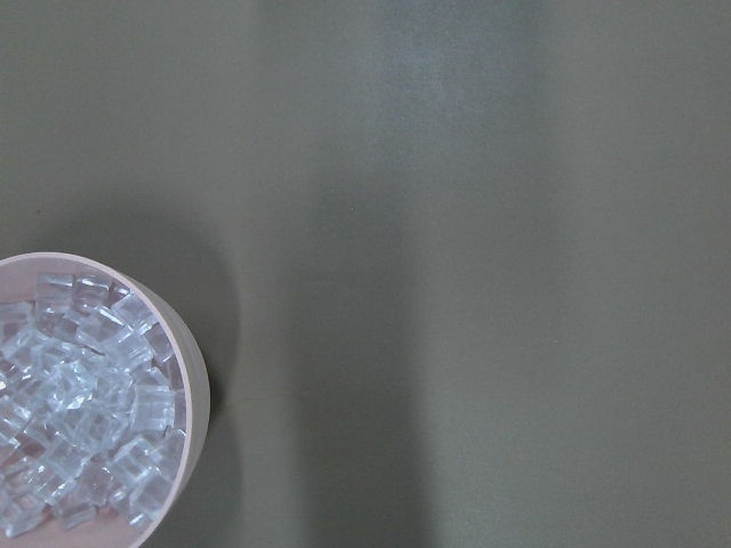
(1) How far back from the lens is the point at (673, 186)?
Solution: Depth: 365mm.
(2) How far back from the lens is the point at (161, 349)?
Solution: Depth: 347mm.
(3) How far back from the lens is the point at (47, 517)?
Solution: Depth: 357mm.
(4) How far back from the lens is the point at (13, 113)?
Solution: Depth: 446mm.
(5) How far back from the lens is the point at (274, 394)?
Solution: Depth: 398mm.
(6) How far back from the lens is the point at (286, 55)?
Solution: Depth: 412mm.
